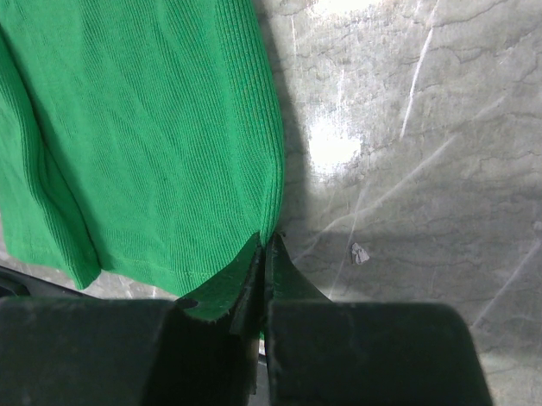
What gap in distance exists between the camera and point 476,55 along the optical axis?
0.089 m

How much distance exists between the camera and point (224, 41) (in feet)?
0.383

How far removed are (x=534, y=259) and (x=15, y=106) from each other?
24.3cm

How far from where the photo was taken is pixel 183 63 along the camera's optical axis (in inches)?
5.31

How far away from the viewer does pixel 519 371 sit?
0.117 meters

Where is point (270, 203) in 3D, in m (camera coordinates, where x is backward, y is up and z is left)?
(-0.133, 0.000, 0.000)

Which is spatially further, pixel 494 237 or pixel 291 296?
pixel 494 237

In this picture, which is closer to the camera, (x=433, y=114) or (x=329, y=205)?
(x=433, y=114)

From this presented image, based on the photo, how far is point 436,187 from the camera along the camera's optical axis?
108 millimetres

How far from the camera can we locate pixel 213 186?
15.1cm

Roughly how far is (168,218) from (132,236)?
0.036 meters

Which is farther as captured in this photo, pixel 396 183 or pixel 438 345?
pixel 396 183

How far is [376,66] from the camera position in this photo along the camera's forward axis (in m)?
0.103

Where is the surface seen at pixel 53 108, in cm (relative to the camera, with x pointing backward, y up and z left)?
(-18.4, 5.1, 11.8)

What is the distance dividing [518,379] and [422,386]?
0.416 feet

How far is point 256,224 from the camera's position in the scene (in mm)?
145

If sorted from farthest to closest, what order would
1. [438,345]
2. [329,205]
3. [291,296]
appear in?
[329,205], [291,296], [438,345]

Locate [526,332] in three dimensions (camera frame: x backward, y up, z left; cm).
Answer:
(-11.1, -4.3, -8.5)

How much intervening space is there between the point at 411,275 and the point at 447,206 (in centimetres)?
3.1

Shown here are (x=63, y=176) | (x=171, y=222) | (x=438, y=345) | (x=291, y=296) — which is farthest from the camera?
(x=63, y=176)

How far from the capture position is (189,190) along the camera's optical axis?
0.158 metres

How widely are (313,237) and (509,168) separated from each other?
0.072 m

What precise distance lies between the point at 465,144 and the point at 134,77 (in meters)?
0.135
